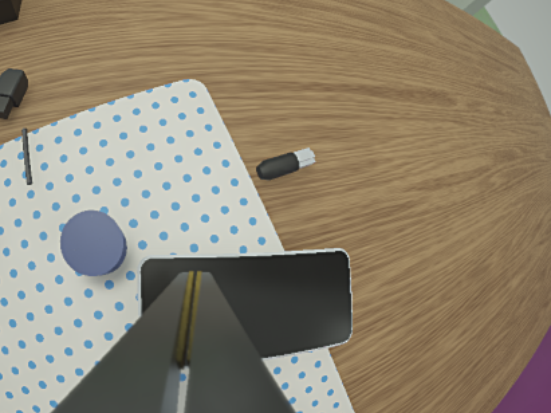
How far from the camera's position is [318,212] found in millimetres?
223

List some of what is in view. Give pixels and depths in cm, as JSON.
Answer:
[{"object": "phone", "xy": [268, 295], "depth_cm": 18.5}, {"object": "cylinder", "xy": [93, 243], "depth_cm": 13.2}, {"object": "plug", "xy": [284, 164], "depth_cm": 20.7}]

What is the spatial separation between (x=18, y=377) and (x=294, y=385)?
0.183m

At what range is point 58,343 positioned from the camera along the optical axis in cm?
13.3

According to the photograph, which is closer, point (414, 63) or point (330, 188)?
point (330, 188)

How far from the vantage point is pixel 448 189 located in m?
0.300

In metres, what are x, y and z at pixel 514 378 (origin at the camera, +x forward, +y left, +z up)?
(0.322, -0.386, -0.265)

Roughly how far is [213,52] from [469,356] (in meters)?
0.406

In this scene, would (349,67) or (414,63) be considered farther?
(414,63)

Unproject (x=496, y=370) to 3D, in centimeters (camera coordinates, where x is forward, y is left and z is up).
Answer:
(29.9, -31.1, -22.0)

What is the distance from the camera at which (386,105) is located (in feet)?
0.934

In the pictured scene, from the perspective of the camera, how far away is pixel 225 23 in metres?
0.229

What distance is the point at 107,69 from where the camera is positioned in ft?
0.591

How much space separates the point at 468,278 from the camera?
0.951ft

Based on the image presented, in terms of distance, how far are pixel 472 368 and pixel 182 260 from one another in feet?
1.145

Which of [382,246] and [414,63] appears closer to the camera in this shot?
[382,246]

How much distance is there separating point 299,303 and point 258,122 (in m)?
0.131

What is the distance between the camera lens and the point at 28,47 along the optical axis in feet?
0.510
